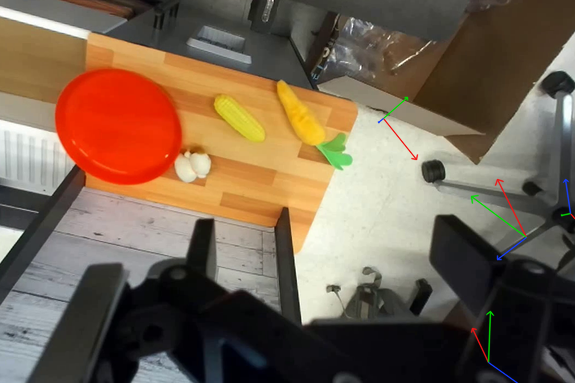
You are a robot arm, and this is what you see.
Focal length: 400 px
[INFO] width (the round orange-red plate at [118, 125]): 18.2 centimeters.
